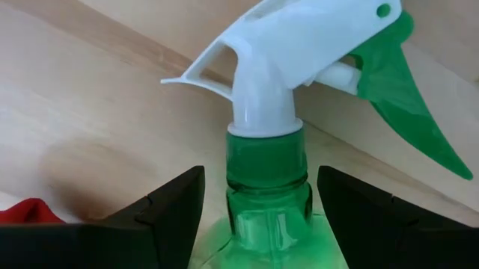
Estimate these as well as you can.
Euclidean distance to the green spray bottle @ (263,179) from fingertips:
2.5 centimetres
